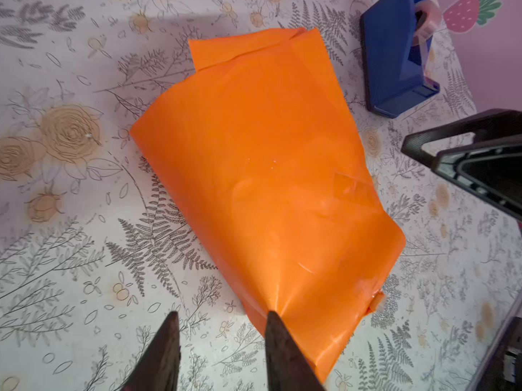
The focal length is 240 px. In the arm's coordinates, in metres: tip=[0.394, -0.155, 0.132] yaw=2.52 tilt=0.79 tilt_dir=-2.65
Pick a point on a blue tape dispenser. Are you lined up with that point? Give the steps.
Blue tape dispenser: at (400, 22)
Where the gripper would land if lowered straight down: (169, 280)
Offset right in the picture ≈ 0.273 m
Offset up in the picture ≈ 0.288 m
Picture right, in the arm's axes = (cos(yaw), sin(yaw)) = (cos(2.52), sin(2.52)) = (-0.813, 0.582)
Picture up, in the arm's axes = (-sin(yaw), cos(yaw)) = (-0.582, -0.813)
Move = offset right * picture right + offset up * picture up = 0.273 * (-0.813, 0.582) + 0.288 * (-0.582, -0.813) = (-0.390, -0.075) m
Goal = tip + move = (0.394, -0.155) + (-0.390, -0.075) = (0.004, -0.230) m
Distance to move = sqrt((-0.390)^2 + (-0.075)^2) = 0.397 m
Lined up (within 0.02 m)? 0.397 >= 0.02, so no
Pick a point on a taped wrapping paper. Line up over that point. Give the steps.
Taped wrapping paper: at (247, 138)
Where the gripper would land if lowered straight down: (169, 280)
Offset right in the picture ≈ 0.027 m
Offset up in the picture ≈ 0.086 m
Picture right, in the arm's axes = (cos(yaw), sin(yaw)) = (cos(2.52), sin(2.52)) = (-0.813, 0.582)
Picture up, in the arm's axes = (-sin(yaw), cos(yaw)) = (-0.582, -0.813)
Move = offset right * picture right + offset up * picture up = 0.027 * (-0.813, 0.582) + 0.086 * (-0.582, -0.813) = (-0.072, -0.054) m
Goal = tip + move = (0.394, -0.155) + (-0.072, -0.054) = (0.322, -0.209) m
Distance to move = sqrt((-0.072)^2 + (-0.054)^2) = 0.090 m
Lined up before the move (within 0.02 m)? 0.090 >= 0.02, so no
